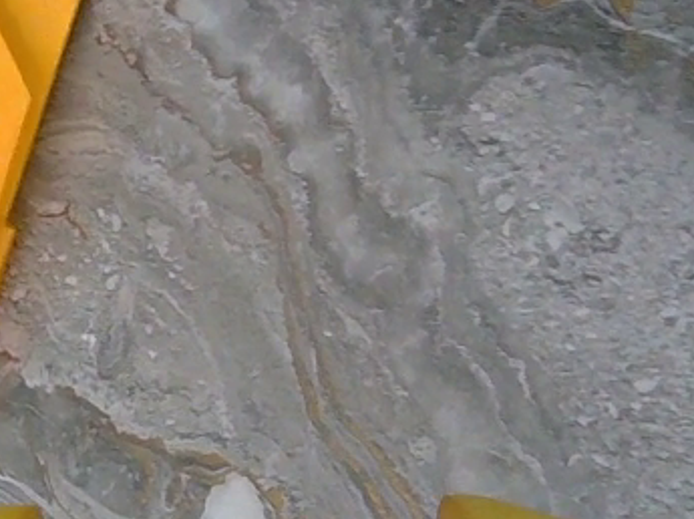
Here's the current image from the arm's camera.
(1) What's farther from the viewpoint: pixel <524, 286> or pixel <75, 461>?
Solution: pixel <75, 461>
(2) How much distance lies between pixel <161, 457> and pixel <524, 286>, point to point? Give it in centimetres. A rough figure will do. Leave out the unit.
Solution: 11
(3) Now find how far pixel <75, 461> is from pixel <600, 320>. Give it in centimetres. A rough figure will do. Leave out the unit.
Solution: 15
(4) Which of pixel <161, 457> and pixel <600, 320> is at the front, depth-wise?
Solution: pixel <600, 320>
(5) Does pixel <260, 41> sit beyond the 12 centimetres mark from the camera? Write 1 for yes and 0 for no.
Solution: 1
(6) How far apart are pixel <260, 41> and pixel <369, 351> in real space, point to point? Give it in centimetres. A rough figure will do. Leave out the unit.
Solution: 8
